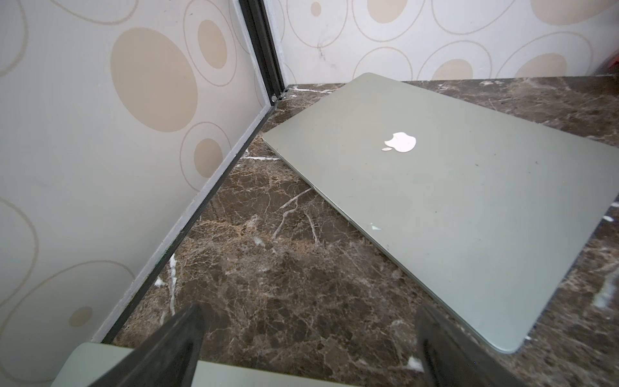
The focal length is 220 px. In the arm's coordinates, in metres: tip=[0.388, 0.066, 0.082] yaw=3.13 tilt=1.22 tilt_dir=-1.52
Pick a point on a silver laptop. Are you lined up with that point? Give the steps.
Silver laptop: pixel (435, 208)
Going straight down, the gripper lands at: (324, 348)
Offset right in the image ≈ 0.100 m
Offset up in the image ≈ 0.088 m
Image right, in the arm's axes = (cos(yaw), sin(yaw)) = (cos(3.13), sin(3.13)) = (-1.000, 0.012)
Image up, in the arm's axes = (-sin(yaw), cos(yaw)) = (-0.012, -1.000)
Move = offset right × image right + offset up × image up = 0.100 × (-1.000, 0.012) + 0.088 × (-0.012, -1.000) = (-0.101, -0.087) m
Goal = tip + move = (0.388, 0.066) + (-0.101, -0.087) = (0.287, -0.021) m
Length of the move = √((-0.101)² + (-0.087)²) = 0.133 m
Lined up (within 0.02 m)? 0.133 ≥ 0.02, so no
